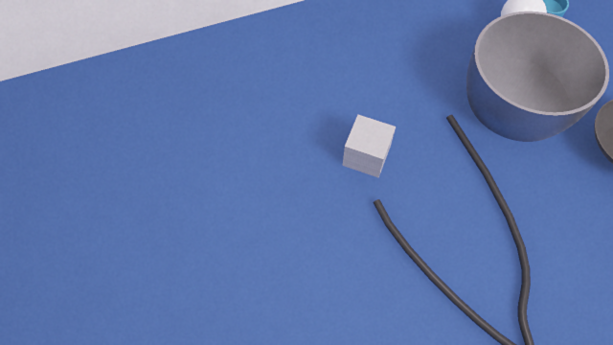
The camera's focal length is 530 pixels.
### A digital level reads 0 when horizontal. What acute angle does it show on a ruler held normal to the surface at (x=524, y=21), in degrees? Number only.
1

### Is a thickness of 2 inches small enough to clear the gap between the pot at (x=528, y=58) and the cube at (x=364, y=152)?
yes

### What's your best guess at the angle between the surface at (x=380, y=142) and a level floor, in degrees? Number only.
0

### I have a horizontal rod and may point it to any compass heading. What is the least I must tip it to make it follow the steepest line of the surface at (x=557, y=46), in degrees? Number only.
83

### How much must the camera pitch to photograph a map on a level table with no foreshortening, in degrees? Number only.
27

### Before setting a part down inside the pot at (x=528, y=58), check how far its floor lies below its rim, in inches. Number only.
2

